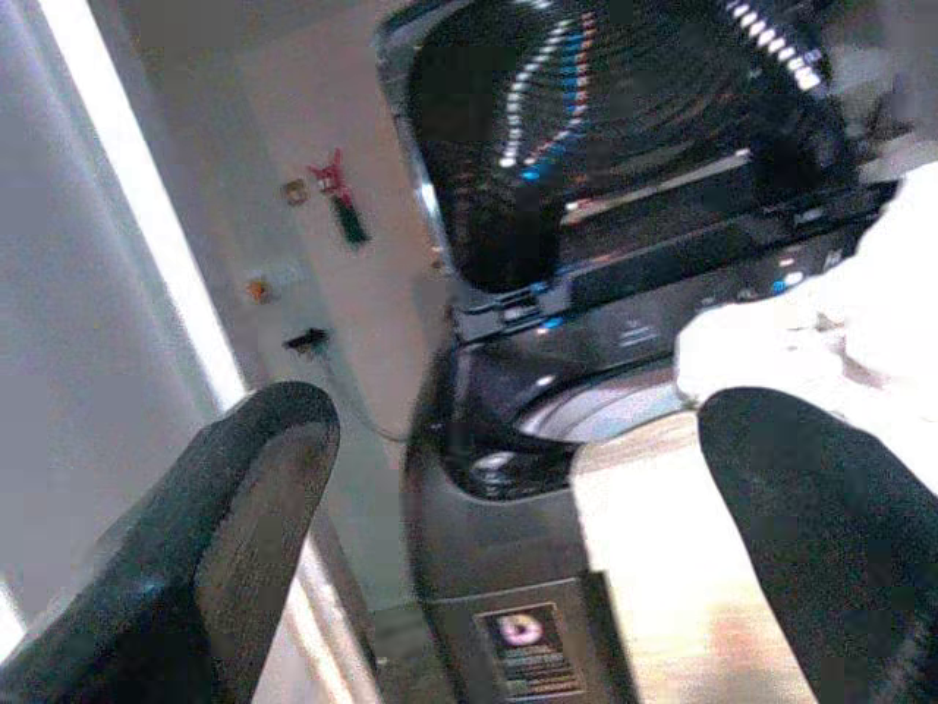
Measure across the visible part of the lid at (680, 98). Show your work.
Real size ≈ 46.6 cm
Edges: (415, 180), (824, 54)
Size in the image = √((824 − 415)² + (180 − 54)²) = 428 px
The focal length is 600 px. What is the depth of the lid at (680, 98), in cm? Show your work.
Depth = focal length × real size / size in the image = 600 × 46.6 / 428 = 65.3 cm
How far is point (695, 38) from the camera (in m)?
0.646
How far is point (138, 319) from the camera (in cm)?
28.9
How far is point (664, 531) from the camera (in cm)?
33.1
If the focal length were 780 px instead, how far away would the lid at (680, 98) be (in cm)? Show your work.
Depth = focal length × real size / size in the image = 780 × 46.6 / 428 = 84.9 cm
